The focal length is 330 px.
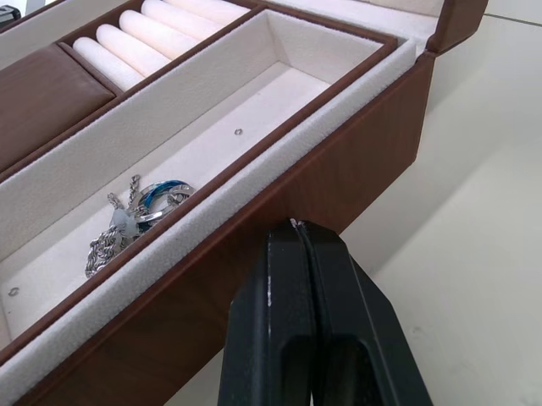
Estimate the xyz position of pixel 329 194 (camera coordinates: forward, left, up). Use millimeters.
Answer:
(106, -19, 2)

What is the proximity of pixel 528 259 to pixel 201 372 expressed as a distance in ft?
0.381

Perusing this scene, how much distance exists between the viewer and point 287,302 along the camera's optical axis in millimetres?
59

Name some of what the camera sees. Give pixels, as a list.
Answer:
- blue ring [149, 199]

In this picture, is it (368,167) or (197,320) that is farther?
(368,167)

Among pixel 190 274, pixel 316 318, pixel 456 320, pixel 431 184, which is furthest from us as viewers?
pixel 431 184

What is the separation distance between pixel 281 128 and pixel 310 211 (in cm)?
2.7

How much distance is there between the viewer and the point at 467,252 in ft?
0.378

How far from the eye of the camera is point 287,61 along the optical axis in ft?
0.546

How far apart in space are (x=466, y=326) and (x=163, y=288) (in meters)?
0.092

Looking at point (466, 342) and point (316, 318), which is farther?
point (466, 342)

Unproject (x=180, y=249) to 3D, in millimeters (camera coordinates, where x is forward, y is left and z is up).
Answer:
(81, 22, -12)

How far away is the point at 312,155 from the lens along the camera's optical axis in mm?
92

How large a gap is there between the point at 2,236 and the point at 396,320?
0.535 ft

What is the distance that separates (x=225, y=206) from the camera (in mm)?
84

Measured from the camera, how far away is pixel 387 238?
0.124 metres

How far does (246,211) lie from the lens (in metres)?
0.086

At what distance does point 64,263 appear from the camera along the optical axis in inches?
5.39
